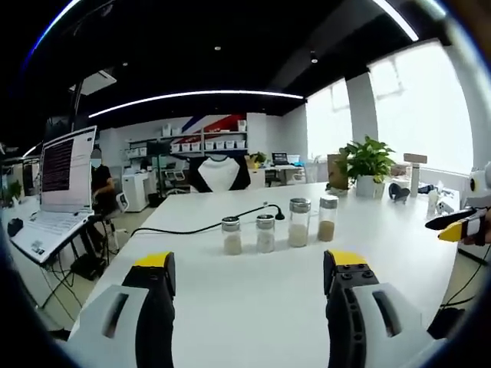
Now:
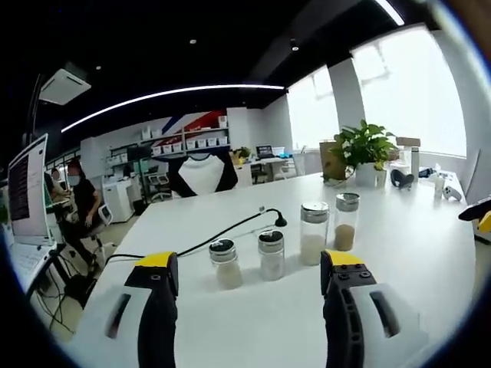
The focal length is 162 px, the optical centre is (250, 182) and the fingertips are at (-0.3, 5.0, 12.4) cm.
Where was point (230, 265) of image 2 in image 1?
[234, 237]
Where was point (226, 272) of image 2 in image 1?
[231, 240]
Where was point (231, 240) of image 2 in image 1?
[237, 217]
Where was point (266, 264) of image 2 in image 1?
[260, 239]
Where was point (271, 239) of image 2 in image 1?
[265, 219]
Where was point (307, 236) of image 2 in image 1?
[295, 225]
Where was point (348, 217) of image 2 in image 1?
[330, 214]
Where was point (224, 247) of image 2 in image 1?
[232, 221]
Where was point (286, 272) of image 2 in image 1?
[276, 249]
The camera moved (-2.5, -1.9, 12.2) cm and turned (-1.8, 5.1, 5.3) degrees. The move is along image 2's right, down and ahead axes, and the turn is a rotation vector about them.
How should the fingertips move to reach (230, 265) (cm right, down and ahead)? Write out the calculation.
Match in image 1: (234, 237)
Lens distortion: too large to triangulate
Estimated depth: about 23.4 cm
Right of the camera: about -3.2 cm
Down from the camera: about 13.4 cm
Offset = (right, down, depth) - fingertips = (-3.2, 13.4, 23.4) - (-0.3, 5.0, 12.4) = (-2.9, 8.4, 11.0) cm
Would closing now pinch that exact spot? no
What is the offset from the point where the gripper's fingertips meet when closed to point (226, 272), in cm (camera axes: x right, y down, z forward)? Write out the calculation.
Match in image 1: (231, 240)
Lens distortion: too large to triangulate
Estimated depth: about 23.4 cm
Right of the camera: about -3.9 cm
Down from the camera: about 14.8 cm
Offset = (right, down, depth) - fingertips = (-3.9, 14.8, 23.4) - (-0.3, 5.0, 12.4) = (-3.6, 9.8, 11.0) cm
Would closing now pinch that exact spot? no
